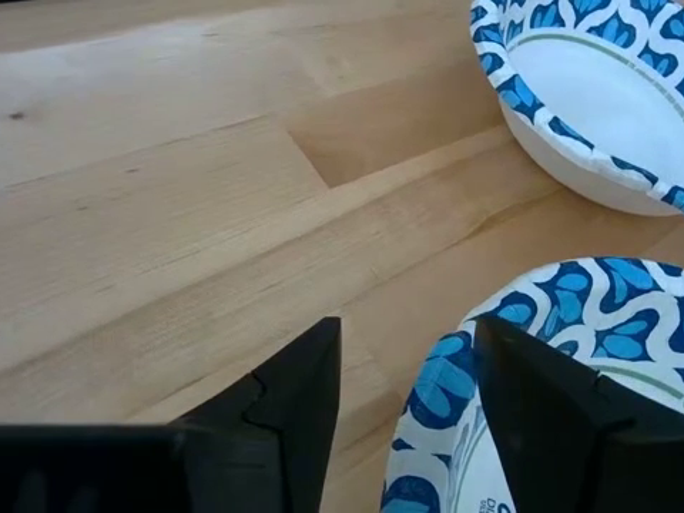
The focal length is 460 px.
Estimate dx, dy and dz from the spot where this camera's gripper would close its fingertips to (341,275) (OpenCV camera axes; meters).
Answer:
(-0.016, -0.013, 0.060)

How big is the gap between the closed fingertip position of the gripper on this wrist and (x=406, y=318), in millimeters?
57

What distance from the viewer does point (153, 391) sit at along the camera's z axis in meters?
0.136

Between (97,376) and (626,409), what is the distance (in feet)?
0.437

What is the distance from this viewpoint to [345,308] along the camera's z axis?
0.163 meters

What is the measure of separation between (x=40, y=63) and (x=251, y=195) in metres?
0.103

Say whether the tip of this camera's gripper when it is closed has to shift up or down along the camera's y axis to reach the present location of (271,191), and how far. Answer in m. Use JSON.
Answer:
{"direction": "up", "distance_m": 0.045}

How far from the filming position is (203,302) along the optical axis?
15.3cm

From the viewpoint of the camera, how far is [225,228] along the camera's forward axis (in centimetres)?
16.9

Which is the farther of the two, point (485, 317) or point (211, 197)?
point (211, 197)

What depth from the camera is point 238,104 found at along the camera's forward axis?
202 mm

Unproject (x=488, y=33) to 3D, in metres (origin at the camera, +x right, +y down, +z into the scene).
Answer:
(0.064, -0.097, 0.198)

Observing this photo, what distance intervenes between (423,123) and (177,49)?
4.63 inches

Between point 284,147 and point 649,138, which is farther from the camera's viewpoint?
point 649,138

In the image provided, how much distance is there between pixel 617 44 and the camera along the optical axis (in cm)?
26.7

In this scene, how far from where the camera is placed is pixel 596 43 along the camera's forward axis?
268 mm

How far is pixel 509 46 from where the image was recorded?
0.242 meters

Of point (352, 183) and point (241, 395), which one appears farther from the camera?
point (352, 183)

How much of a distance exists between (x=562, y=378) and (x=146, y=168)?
15.9cm

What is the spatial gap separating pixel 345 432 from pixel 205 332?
54mm

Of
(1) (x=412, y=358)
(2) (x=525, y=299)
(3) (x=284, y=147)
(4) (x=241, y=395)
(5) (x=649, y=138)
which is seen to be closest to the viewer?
(4) (x=241, y=395)

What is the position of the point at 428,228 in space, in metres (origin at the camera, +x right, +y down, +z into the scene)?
(0.035, -0.011, 0.188)

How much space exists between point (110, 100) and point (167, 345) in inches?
4.24

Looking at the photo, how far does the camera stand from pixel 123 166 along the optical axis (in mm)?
174

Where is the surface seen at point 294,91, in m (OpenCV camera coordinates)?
(-0.022, -0.075, 0.213)

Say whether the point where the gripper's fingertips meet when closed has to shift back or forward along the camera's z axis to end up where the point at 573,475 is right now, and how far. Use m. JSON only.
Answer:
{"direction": "back", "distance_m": 0.047}

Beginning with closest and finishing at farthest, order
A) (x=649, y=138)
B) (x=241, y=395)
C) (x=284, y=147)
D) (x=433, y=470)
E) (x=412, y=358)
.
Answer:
(x=241, y=395), (x=433, y=470), (x=412, y=358), (x=284, y=147), (x=649, y=138)
